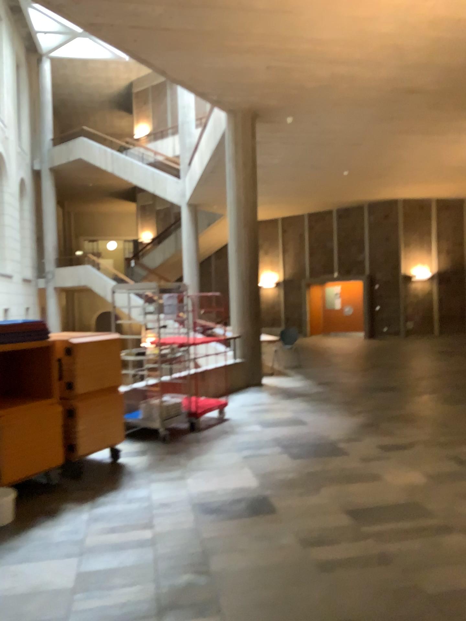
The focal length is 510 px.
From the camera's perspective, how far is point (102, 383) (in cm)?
485

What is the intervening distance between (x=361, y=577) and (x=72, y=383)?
2872mm

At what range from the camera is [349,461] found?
474 centimetres

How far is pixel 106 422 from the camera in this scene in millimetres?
4895

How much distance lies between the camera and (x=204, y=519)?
12.0 ft

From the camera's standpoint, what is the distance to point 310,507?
3830 mm

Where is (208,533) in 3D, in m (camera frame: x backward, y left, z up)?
(-3.44, 0.17, -1.51)

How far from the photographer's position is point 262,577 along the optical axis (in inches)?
113

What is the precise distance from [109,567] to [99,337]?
2214 mm

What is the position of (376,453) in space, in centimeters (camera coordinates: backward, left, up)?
(-488, -136, -138)

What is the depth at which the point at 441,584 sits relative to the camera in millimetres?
2752

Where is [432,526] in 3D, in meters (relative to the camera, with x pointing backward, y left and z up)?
(-3.45, -1.34, -1.47)

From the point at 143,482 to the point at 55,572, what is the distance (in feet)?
4.79

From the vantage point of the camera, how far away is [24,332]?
169 inches

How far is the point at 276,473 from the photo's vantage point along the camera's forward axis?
4.55 metres
